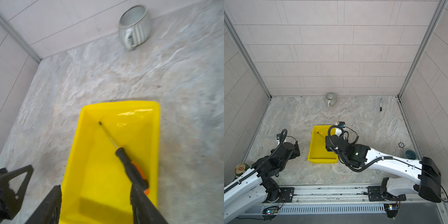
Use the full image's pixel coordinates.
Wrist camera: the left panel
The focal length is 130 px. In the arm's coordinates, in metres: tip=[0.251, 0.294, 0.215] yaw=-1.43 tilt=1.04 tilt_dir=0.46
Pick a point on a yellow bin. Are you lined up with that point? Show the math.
Yellow bin: at (75, 155)
Spot straight below the gripper: (145, 188)
Offset right in the picture ~ -0.139 m
Offset up in the picture ~ 0.061 m
Picture right, in the arm's axes = (cos(yaw), sin(yaw)) = (cos(-1.43), sin(-1.43)) = (0.140, -0.990)
Picture up, in the arm's axes = (-sin(yaw), cos(yaw)) = (0.990, 0.140)
Move = offset right * picture right + offset up * picture up = -0.139 * (0.140, -0.990) + 0.061 * (0.990, 0.140) = (0.041, 0.146) m
Target = tip + move = (0.251, 0.294) + (0.041, 0.146) = (0.292, 0.440) m
Length of the move = sqrt(0.041**2 + 0.146**2) = 0.152 m
Lined up (within 0.02 m)? 0.152 >= 0.02, so no
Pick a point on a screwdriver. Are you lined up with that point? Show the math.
Screwdriver: at (130, 166)
Spot straight below the gripper: (145, 188)
Offset right in the picture ~ -0.023 m
Offset up in the picture ~ 0.038 m
Picture right, in the arm's axes = (cos(yaw), sin(yaw)) = (cos(-1.43), sin(-1.43)) = (0.140, -0.990)
Picture up, in the arm's axes = (-sin(yaw), cos(yaw)) = (0.990, 0.140)
Move = offset right * picture right + offset up * picture up = -0.023 * (0.140, -0.990) + 0.038 * (0.990, 0.140) = (0.034, 0.028) m
Target = tip + move = (0.251, 0.294) + (0.034, 0.028) = (0.285, 0.322) m
Length of the move = sqrt(0.034**2 + 0.028**2) = 0.044 m
Lined up (within 0.02 m)? 0.044 >= 0.02, so no
